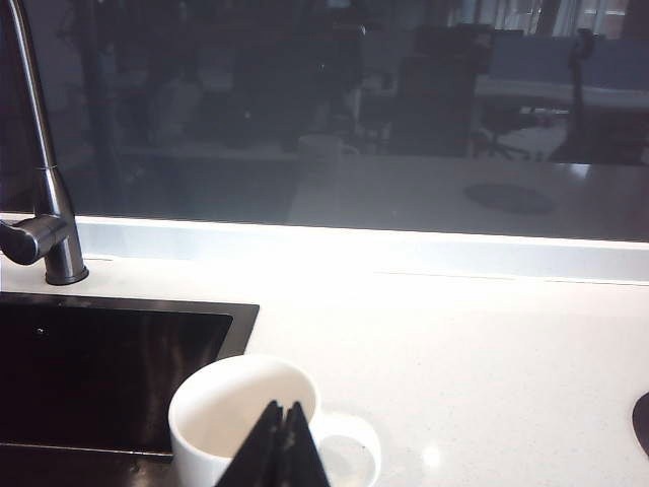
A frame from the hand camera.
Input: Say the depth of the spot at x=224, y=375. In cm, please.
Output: Roughly 29.7cm.
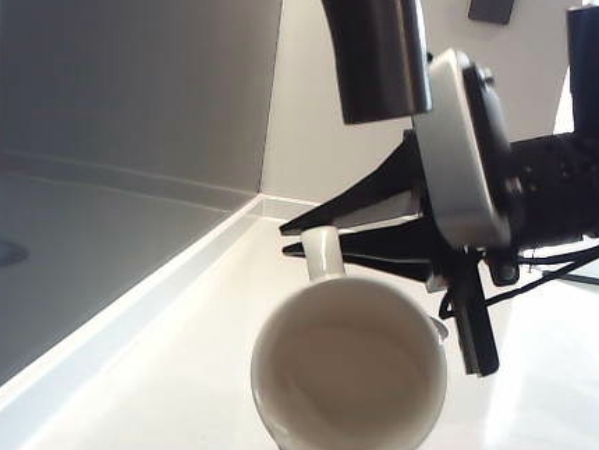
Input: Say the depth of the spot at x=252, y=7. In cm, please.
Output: Roughly 111.9cm.
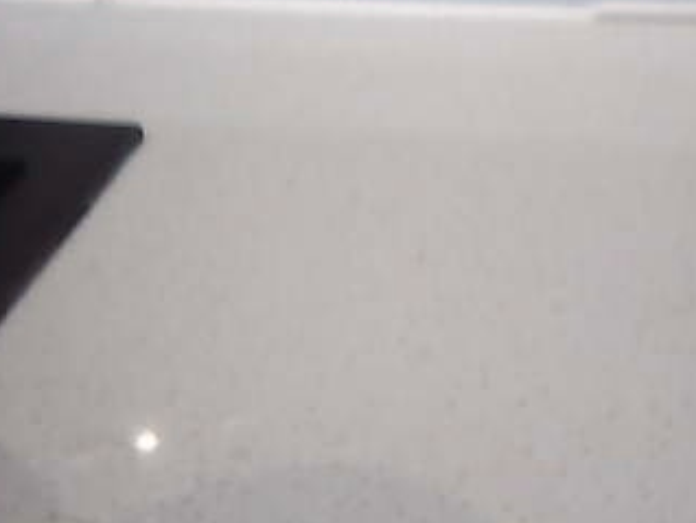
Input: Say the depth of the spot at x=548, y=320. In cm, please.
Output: Roughly 22.9cm.
